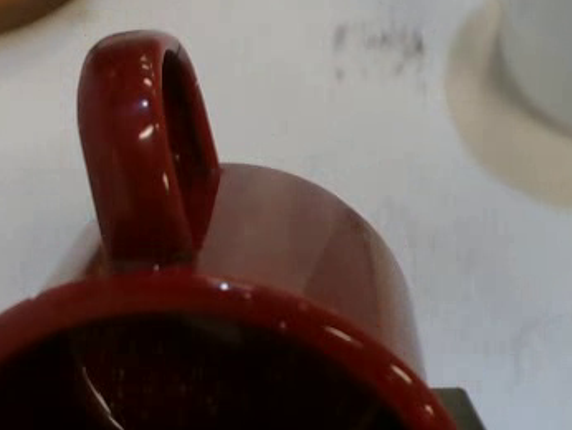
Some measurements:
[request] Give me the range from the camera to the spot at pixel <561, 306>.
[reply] Approximately 0.330 m.
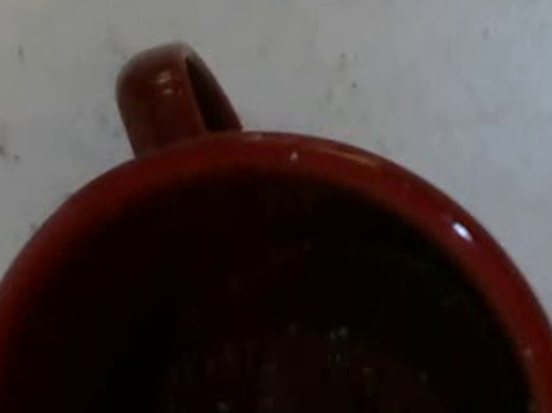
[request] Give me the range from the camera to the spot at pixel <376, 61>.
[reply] Approximately 0.269 m.
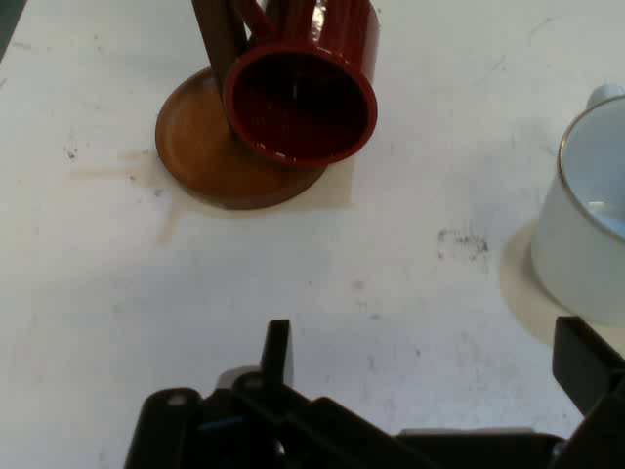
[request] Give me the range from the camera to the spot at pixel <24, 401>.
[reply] Approximately 0.385 m.
